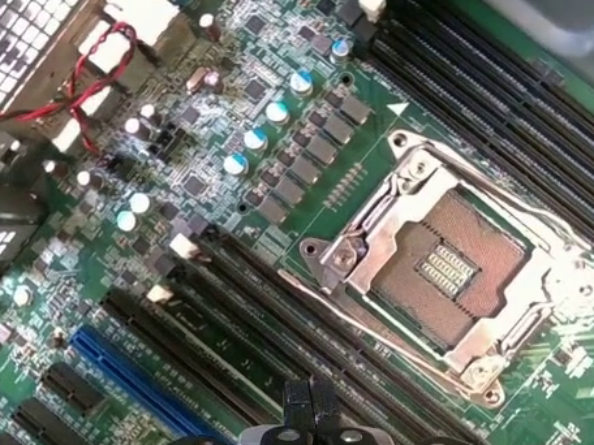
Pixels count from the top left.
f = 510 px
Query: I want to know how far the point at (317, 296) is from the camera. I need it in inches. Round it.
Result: Around 8 in
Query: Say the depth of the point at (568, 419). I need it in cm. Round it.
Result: Around 20 cm
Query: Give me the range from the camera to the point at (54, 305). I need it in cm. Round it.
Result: Around 21 cm
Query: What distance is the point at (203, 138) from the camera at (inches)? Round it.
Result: Around 8 in
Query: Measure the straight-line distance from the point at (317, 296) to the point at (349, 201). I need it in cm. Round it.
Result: Around 4 cm
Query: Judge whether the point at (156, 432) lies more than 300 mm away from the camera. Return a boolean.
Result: False
